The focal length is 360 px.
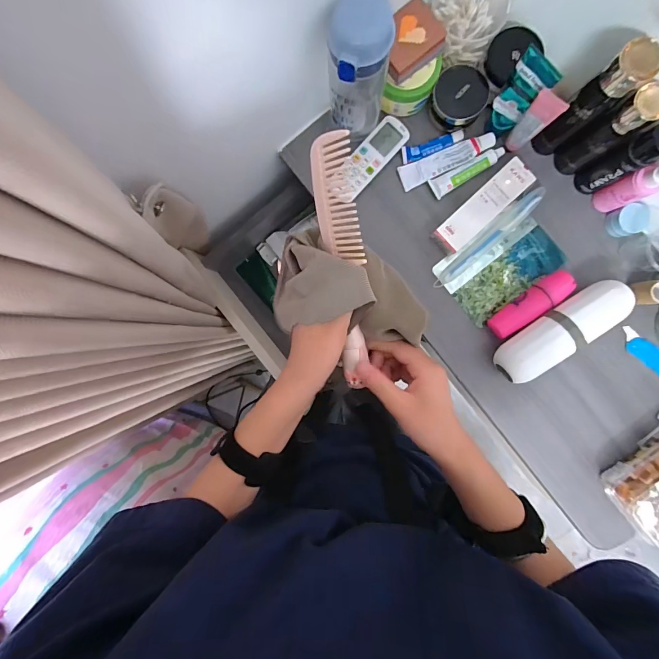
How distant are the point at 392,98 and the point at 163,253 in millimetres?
414

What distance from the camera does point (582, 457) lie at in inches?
22.30

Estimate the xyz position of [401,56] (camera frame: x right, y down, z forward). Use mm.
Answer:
(97, -364, 485)

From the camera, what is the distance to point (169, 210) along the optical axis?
460 mm

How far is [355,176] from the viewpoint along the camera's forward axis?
546 mm

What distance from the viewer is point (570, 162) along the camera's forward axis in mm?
530

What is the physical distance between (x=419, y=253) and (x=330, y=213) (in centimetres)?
29.5

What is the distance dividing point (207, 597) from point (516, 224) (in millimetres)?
586

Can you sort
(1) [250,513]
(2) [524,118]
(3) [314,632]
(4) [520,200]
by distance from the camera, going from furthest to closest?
(4) [520,200] > (2) [524,118] > (1) [250,513] > (3) [314,632]

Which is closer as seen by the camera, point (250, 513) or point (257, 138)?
point (250, 513)

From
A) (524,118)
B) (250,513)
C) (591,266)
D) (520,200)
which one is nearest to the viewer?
(250,513)

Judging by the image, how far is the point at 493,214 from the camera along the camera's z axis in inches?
21.02

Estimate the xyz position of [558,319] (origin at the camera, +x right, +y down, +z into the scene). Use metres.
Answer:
(0.323, -0.014, 0.508)

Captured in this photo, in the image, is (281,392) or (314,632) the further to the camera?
(281,392)

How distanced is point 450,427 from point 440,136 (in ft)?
1.49

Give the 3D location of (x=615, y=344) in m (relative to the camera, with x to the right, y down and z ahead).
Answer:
(0.440, 0.024, 0.554)

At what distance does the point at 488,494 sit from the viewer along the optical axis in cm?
30.6

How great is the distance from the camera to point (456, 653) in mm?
214

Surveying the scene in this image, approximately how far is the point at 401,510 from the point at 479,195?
1.456ft

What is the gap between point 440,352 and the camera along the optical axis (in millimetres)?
577

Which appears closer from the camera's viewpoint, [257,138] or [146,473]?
[257,138]

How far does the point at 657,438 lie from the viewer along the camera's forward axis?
0.55 meters

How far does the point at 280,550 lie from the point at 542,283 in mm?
504
